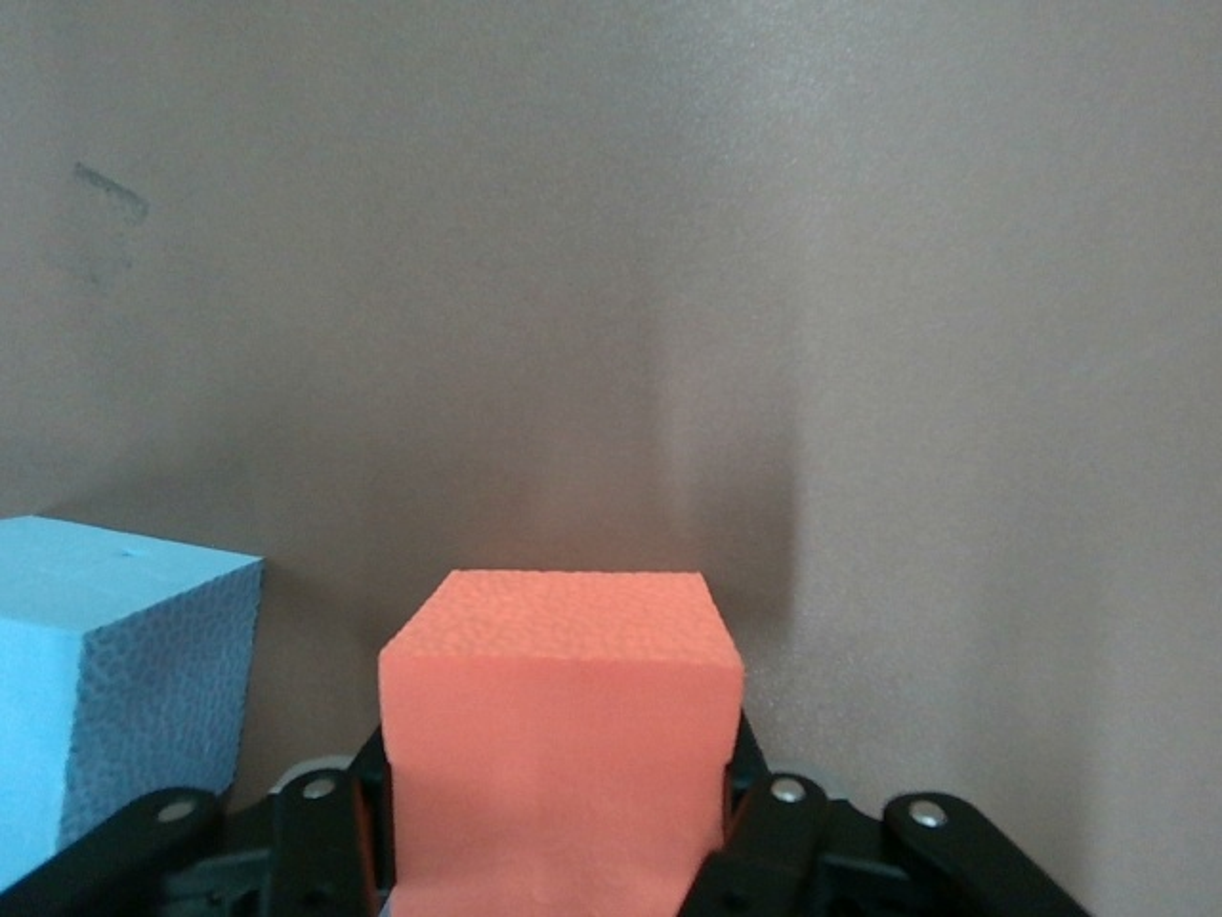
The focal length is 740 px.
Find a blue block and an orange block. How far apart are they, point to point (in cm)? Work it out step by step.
Blue block: pixel (125, 629), depth ≈ 13.5 cm
Orange block: pixel (562, 707), depth ≈ 11.5 cm
Difference in the image plane ≈ 8.2 cm
Depth difference = 13.5 − 11.5 = 2.0 cm
Straight-line distance = √(difference in the image plane² + depth difference²) = √(8.2² + 2.0²) = 8.4 cm
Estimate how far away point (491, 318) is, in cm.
17.4
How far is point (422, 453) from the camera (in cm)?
17.8
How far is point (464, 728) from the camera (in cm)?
11.5
